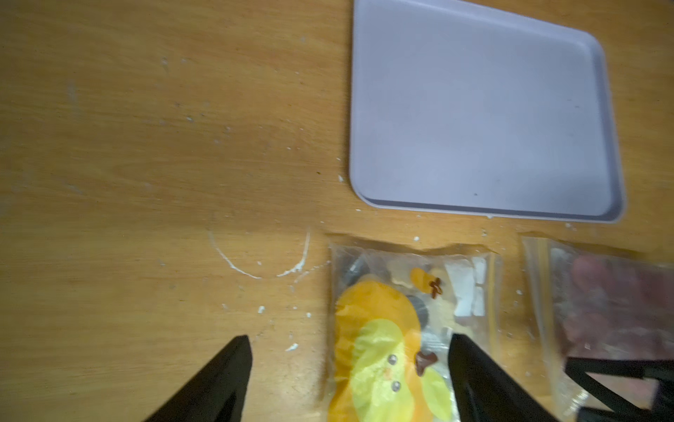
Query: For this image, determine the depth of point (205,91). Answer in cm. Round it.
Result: 25 cm
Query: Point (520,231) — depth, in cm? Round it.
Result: 30 cm
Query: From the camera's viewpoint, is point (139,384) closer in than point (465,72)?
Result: Yes
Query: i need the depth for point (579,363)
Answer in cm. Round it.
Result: 23 cm
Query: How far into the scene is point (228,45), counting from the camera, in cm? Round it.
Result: 26 cm
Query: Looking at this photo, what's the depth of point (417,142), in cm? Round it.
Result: 29 cm
